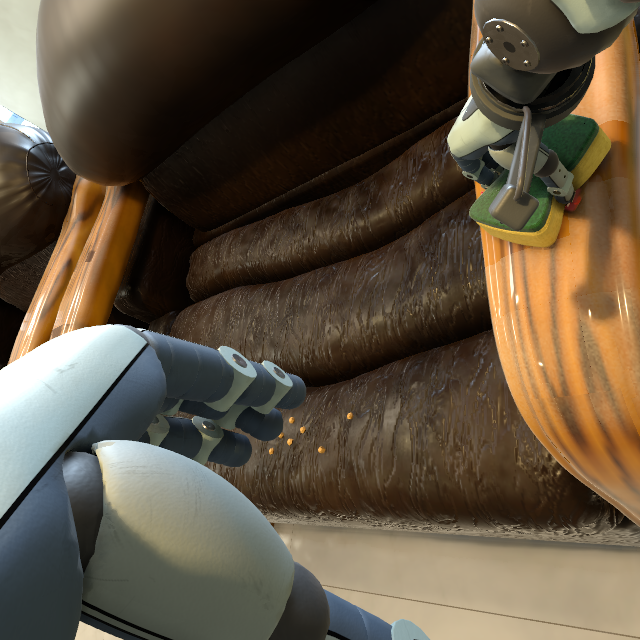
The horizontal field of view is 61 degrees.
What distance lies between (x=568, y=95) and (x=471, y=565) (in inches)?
36.75

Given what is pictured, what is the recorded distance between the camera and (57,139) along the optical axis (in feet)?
3.598

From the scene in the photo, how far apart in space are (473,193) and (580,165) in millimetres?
374

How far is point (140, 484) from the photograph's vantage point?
7.5cm

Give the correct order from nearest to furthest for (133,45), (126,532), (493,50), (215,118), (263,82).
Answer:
(126,532) → (493,50) → (133,45) → (263,82) → (215,118)

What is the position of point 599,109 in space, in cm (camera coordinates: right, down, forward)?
(22.0, -16.6, 43.2)

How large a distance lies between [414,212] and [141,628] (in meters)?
0.840

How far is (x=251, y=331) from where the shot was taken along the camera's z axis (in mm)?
1017

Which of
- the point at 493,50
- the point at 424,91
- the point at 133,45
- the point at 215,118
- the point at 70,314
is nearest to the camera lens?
the point at 493,50

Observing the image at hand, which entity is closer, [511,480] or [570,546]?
[511,480]

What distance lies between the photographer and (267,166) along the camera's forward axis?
1.107 metres

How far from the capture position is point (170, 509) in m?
0.075

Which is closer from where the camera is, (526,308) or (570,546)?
(526,308)

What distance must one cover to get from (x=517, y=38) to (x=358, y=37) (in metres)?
0.682

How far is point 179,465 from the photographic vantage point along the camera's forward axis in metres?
0.081

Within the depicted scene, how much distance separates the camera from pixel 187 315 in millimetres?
1219

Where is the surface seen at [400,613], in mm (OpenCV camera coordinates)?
(158, 577, 1078)

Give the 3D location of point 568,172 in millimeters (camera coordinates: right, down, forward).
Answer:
(176, -105, 389)

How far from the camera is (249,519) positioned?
0.275ft

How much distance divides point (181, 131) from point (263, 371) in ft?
3.037

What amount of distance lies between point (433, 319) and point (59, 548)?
698 mm

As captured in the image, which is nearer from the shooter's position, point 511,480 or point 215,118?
point 511,480

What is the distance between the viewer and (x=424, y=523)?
673mm
